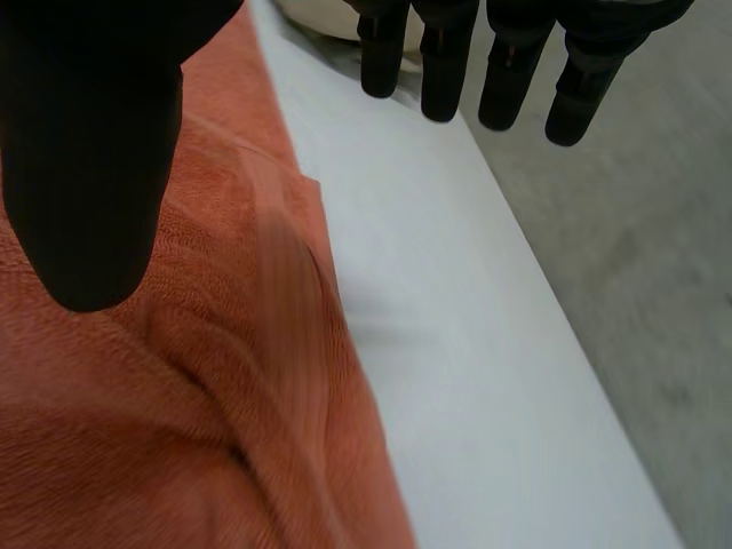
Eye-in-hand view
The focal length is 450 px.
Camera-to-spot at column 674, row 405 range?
Roughly 51.7cm
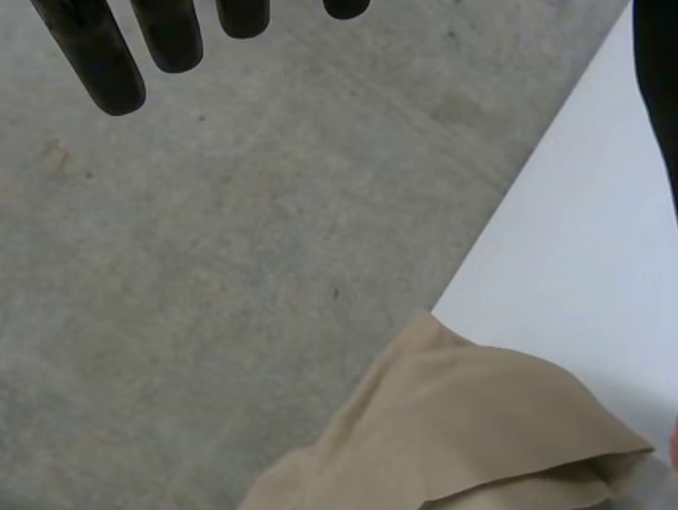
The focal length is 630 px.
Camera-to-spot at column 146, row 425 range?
Roughly 64.7cm
